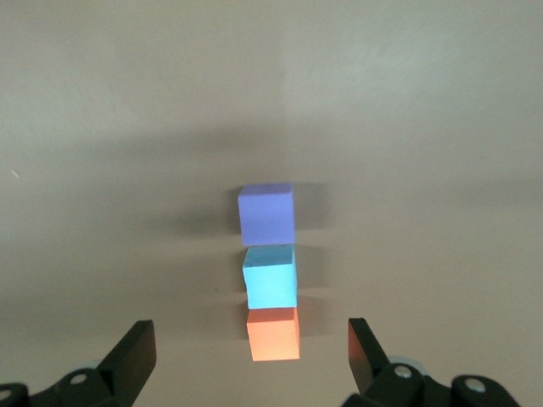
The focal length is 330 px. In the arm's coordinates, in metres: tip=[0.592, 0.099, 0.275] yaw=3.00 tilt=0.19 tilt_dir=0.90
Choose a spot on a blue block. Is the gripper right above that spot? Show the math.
Blue block: pixel (268, 264)
Where the gripper would land: (279, 206)
Error right in the picture ~ -0.015 m
Error up in the picture ~ -0.078 m
Picture right, in the arm's axes = (cos(yaw), sin(yaw)) = (cos(3.00), sin(3.00)) = (-0.990, 0.141)
Picture up, in the arm's axes = (-sin(yaw), cos(yaw)) = (-0.141, -0.990)
Move = error right * picture right + error up * picture up = -0.015 * (-0.990, 0.141) + (-0.078) * (-0.141, -0.990) = (0.026, 0.075) m
New position = tip + move = (0.592, 0.099) + (0.026, 0.075) = (0.618, 0.174) m
Length of the move = sqrt(0.026**2 + 0.075**2) = 0.079 m
Lined up (within 0.02 m)? 0.079 >= 0.02, so no
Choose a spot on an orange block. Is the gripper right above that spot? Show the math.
Orange block: pixel (272, 326)
Where the gripper would land: (279, 206)
Error right in the picture ~ -0.011 m
Error up in the picture ~ -0.165 m
Picture right, in the arm's axes = (cos(yaw), sin(yaw)) = (cos(3.00), sin(3.00)) = (-0.990, 0.141)
Picture up, in the arm's axes = (-sin(yaw), cos(yaw)) = (-0.141, -0.990)
Move = error right * picture right + error up * picture up = -0.011 * (-0.990, 0.141) + (-0.165) * (-0.141, -0.990) = (0.034, 0.162) m
New position = tip + move = (0.592, 0.099) + (0.034, 0.162) = (0.626, 0.261) m
Length of the move = sqrt(0.034**2 + 0.162**2) = 0.166 m
Lined up (within 0.02 m)? 0.166 >= 0.02, so no
